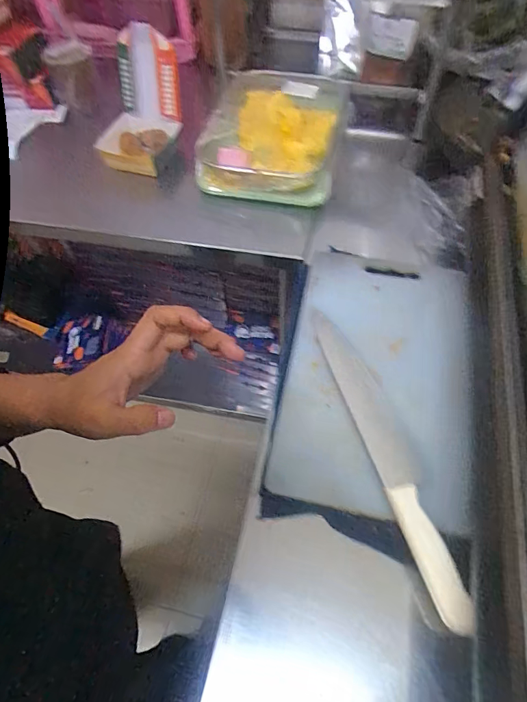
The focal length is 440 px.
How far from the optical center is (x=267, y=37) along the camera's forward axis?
1035mm

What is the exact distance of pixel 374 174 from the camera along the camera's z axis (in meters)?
1.01

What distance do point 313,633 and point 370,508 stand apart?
0.753 feet

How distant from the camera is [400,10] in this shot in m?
0.70

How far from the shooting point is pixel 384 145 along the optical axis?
948mm

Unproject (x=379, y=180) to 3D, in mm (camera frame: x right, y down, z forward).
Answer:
(267, -392, 1006)

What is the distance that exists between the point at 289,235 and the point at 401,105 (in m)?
0.38

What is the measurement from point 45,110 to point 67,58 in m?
0.12

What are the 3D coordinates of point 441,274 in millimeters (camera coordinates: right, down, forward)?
(251, -109, 617)

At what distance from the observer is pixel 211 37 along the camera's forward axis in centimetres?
90.7

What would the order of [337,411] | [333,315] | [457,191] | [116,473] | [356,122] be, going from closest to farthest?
[337,411] → [333,315] → [457,191] → [356,122] → [116,473]

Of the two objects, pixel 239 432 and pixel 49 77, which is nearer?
pixel 49 77

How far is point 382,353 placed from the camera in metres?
0.56

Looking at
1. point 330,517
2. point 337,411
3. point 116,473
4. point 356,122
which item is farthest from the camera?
point 116,473

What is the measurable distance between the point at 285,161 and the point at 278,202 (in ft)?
0.28

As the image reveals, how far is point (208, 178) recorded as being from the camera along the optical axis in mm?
739

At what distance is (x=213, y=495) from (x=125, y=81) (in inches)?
43.29

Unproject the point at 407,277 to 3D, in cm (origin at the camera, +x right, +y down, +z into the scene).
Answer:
(20.5, -10.5, 62.1)

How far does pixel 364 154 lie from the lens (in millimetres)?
985

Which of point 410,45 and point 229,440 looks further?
point 229,440

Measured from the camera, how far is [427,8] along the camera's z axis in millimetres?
692

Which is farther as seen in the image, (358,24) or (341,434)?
(358,24)

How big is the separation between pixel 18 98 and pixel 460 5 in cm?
83.4
